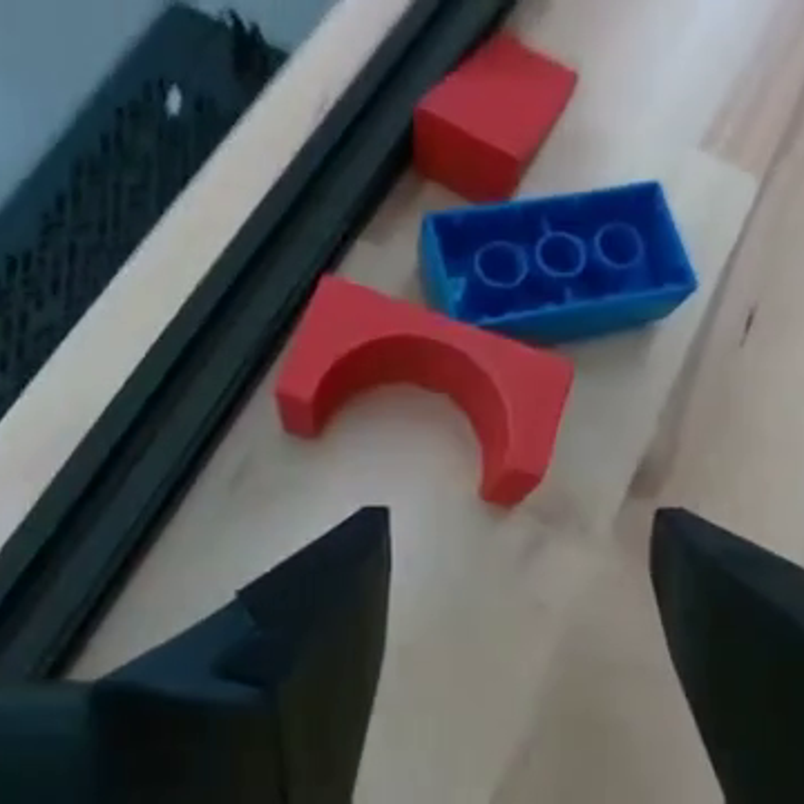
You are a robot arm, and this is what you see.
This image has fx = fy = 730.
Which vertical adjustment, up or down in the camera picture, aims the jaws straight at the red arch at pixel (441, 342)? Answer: up
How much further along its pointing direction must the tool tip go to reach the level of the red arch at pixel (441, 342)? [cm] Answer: 5.9 centimeters
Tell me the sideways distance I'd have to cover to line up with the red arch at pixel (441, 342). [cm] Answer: left 1.4 centimeters
